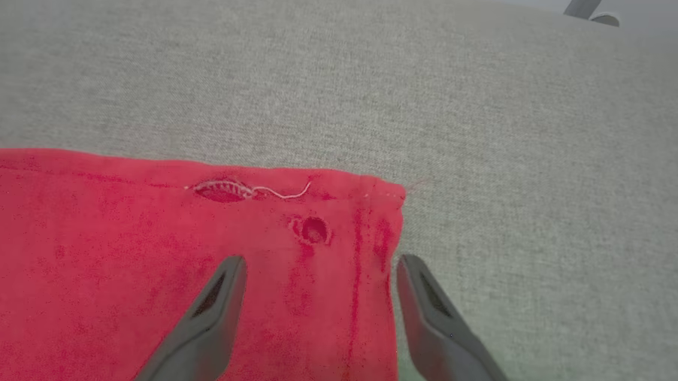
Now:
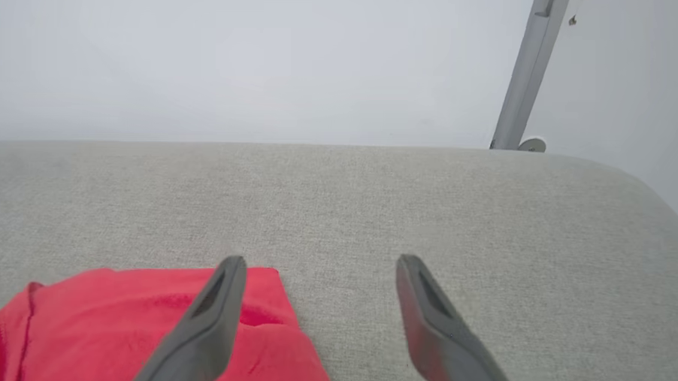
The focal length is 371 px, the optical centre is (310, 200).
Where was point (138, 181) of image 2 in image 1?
[17, 4]
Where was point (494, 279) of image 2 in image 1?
[631, 252]
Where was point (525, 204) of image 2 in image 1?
[659, 119]
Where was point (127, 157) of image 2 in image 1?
out of view
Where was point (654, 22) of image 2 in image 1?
out of view
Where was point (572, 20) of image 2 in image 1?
out of view
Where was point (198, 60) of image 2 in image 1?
out of view
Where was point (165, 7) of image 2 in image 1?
out of view
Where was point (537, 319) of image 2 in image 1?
out of view
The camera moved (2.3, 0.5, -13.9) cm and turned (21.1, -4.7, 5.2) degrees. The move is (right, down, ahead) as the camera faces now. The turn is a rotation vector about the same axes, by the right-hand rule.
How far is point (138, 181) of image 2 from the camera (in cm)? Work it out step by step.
Match in image 1: (17, 4)
Lens distortion: too large to triangulate
Depth by eye ≈ 38.0 cm
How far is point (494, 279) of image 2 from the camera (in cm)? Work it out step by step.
Match in image 1: (631, 252)
Lens distortion: too large to triangulate
Depth by eye ≈ 26.8 cm
